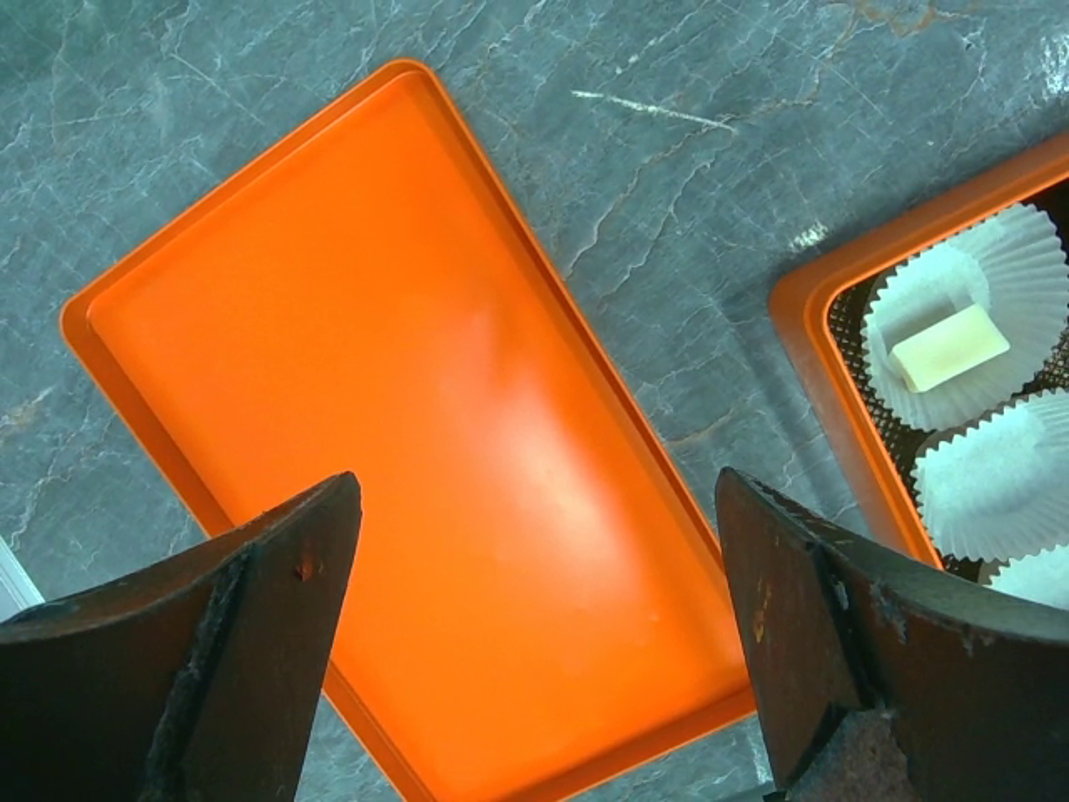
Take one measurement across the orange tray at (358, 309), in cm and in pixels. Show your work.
Actual size ≈ 32.5 cm
Edges: (230, 180), (644, 759)
Size in pixels = √((644 − 230)² + (759 − 180)²) = 712 px
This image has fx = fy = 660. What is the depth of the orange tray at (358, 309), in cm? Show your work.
Distance from the camera = focal length × actual size / size in pixels = 660 × 32.5 / 712 = 30.1 cm
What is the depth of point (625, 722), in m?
0.32
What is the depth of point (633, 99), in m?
0.26
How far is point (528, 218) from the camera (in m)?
0.27
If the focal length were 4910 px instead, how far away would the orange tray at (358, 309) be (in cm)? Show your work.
Distance from the camera = focal length × actual size / size in pixels = 4910 × 32.5 / 712 = 224.1 cm
